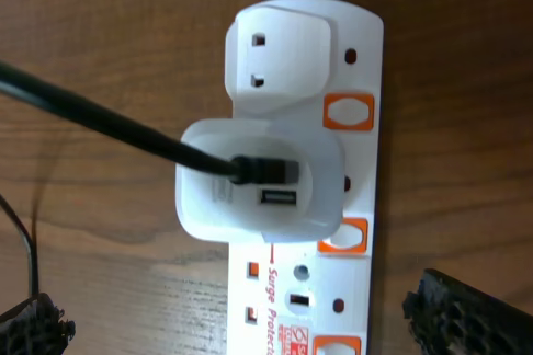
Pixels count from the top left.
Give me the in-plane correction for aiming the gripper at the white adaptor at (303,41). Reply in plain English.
Aligning the claw with the white adaptor at (303,41) in the gripper's own frame takes 3.4cm to the right and 6.3cm up.

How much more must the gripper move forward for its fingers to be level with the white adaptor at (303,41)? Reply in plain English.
The fingertips would come level with the white adaptor at (303,41) after a forward move of 9.1cm.

